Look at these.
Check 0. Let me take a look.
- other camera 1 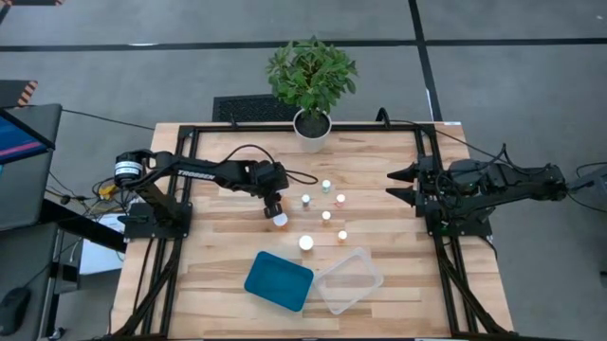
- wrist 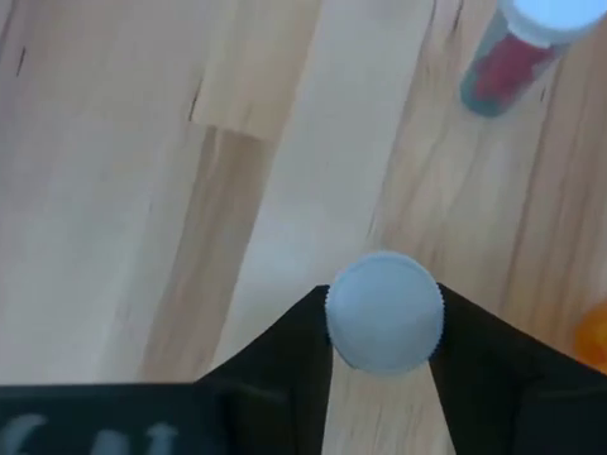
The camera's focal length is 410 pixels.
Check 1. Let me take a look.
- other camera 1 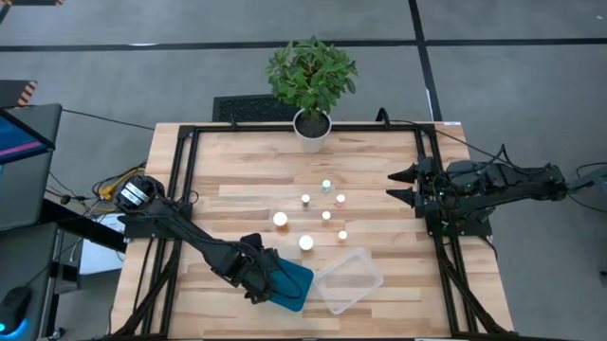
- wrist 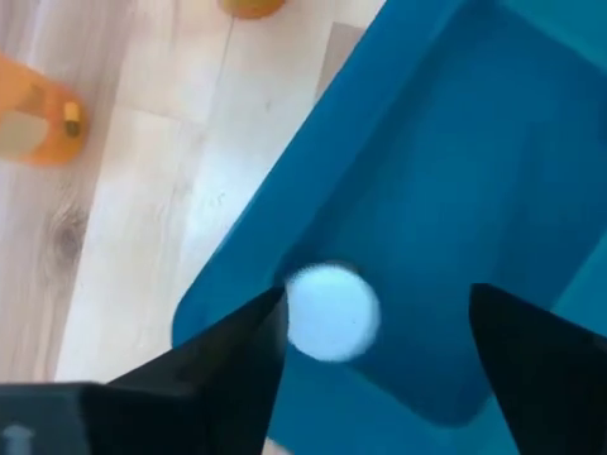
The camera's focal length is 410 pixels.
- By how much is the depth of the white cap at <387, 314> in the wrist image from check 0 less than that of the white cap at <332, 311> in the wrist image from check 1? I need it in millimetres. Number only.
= 26
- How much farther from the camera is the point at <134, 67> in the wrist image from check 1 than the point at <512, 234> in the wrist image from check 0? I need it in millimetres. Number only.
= 41
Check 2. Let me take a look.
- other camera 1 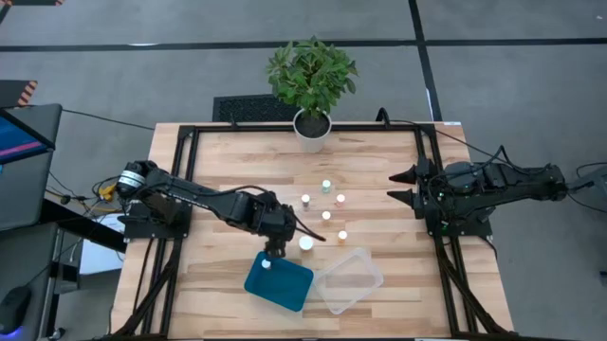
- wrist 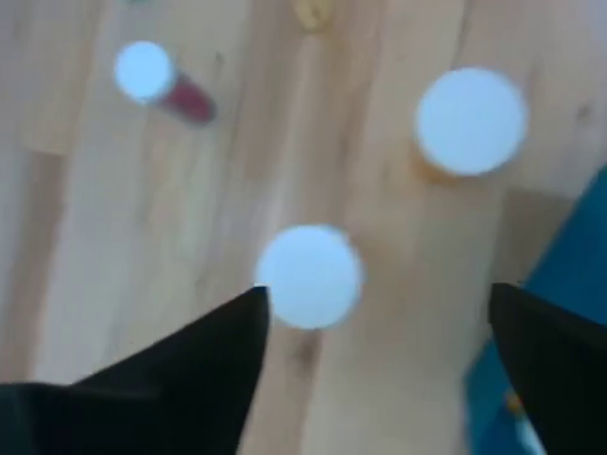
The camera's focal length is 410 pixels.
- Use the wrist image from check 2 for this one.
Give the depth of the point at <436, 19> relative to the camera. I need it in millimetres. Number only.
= 234
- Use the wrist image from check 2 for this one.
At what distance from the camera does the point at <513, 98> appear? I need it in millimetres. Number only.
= 163
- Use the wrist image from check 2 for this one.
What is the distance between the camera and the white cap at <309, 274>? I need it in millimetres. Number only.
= 175
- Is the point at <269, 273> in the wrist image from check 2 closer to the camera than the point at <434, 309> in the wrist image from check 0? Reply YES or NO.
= NO.
